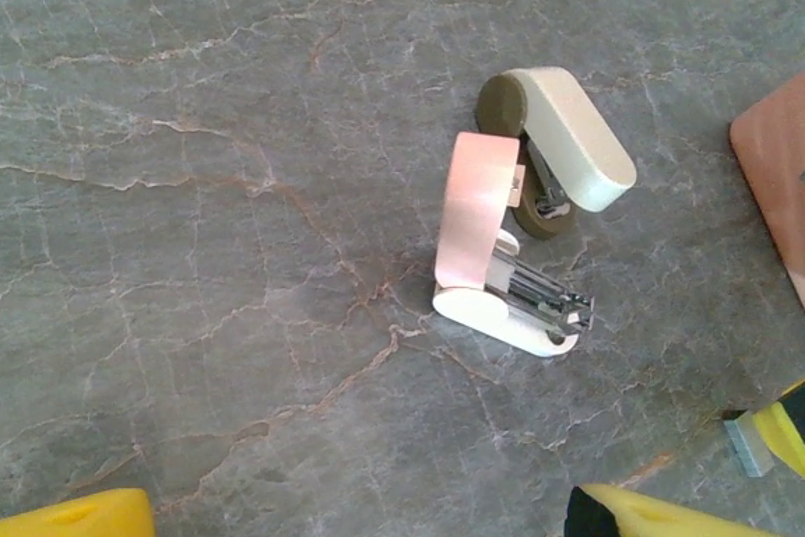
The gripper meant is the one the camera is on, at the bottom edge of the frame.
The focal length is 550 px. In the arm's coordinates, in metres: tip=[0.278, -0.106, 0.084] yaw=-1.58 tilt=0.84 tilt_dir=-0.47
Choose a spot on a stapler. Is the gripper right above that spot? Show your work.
Stapler: pixel (576, 162)
Where the gripper would land: (248, 497)
Offset right in the image ≈ 0.103 m
Offset up in the image ≈ 0.111 m
Image right, in the arm's axes = (cos(yaw), sin(yaw)) = (cos(-1.58), sin(-1.58)) = (-0.009, -1.000)
Image up, in the arm's axes = (-sin(yaw), cos(yaw)) = (1.000, -0.009)
Move = offset right × image right + offset up × image up = 0.103 × (-0.009, -1.000) + 0.111 × (1.000, -0.009) = (0.110, -0.104) m
Target = tip + move = (0.278, -0.106) + (0.110, -0.104) = (0.388, -0.210) m
Length of the move = √(0.110² + (-0.104)²) = 0.151 m
Lined up (within 0.02 m)? 0.151 ≥ 0.02, so no
